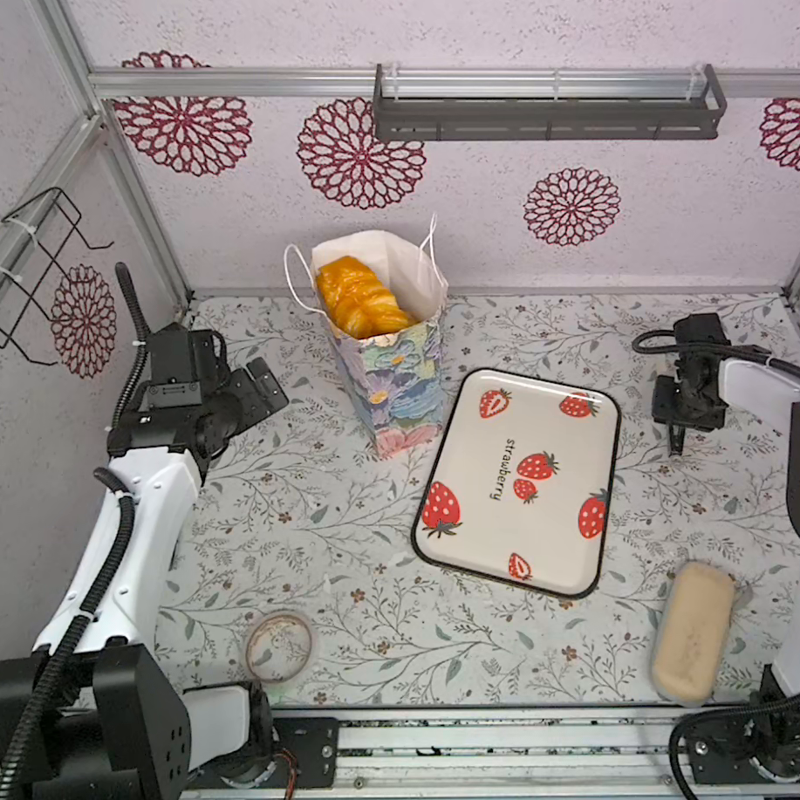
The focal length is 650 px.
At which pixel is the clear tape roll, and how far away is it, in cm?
(282, 641), 84.3 cm
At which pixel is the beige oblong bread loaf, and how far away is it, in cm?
(697, 608), 83.8 cm
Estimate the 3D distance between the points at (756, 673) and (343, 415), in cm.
68.7
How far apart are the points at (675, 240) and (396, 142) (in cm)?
54.2
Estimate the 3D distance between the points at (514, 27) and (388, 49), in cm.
18.0
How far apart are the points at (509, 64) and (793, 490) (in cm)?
68.9
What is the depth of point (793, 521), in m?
0.60
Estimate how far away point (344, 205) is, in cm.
113.7
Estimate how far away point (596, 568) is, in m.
0.89
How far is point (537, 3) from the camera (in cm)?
87.6
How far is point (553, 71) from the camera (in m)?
0.94
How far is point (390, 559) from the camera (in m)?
0.91
